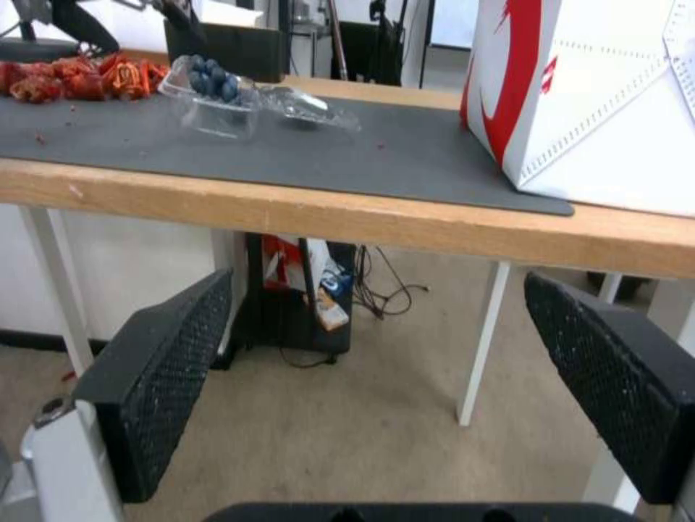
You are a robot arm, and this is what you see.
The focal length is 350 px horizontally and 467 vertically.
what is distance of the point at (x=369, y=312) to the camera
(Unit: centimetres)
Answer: Approx. 153.9 cm
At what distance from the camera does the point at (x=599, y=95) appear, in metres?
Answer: Approx. 0.281 m
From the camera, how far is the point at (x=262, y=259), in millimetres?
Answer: Approx. 1238 mm
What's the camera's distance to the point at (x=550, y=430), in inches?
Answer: Approx. 45.9 in
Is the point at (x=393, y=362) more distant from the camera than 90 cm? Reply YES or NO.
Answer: YES
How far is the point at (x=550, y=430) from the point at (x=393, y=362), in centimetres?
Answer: Approx. 54.8 cm
